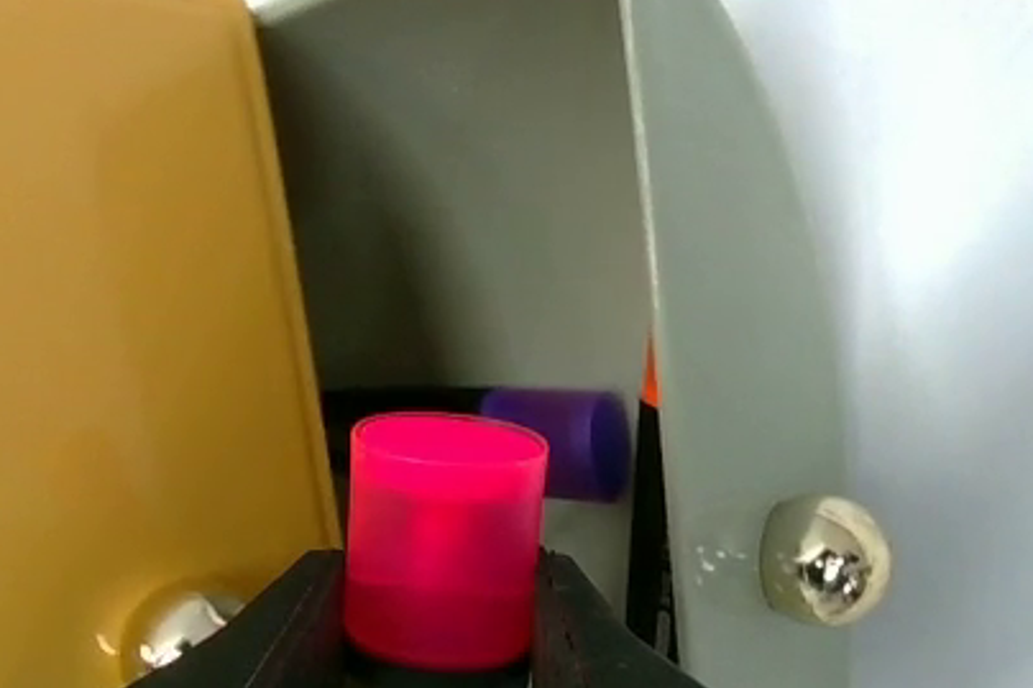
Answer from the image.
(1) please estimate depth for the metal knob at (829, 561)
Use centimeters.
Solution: It's 16.5 centimetres away.
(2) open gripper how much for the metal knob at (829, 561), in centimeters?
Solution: Somewhere near 2.1 centimetres.
